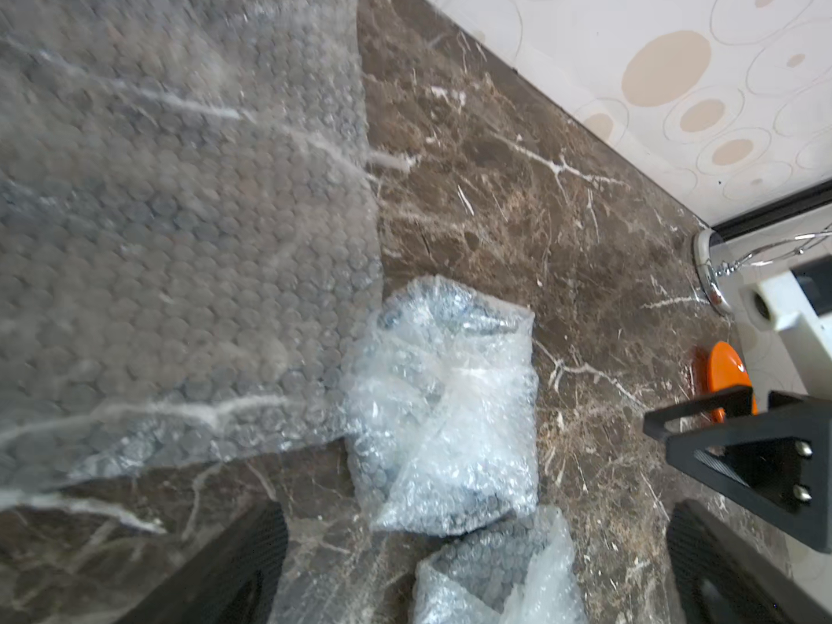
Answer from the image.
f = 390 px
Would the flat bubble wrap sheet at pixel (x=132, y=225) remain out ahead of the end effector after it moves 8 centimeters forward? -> Yep.
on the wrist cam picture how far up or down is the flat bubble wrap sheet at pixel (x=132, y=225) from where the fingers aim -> Viewed through the wrist-mounted camera, the flat bubble wrap sheet at pixel (x=132, y=225) is displaced vertically from the gripper's boresight by 3.4 centimeters up.
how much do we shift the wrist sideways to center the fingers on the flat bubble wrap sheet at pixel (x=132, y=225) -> To line the gripper up with the flat bubble wrap sheet at pixel (x=132, y=225), it needs to move 16.6 centimeters to the left.
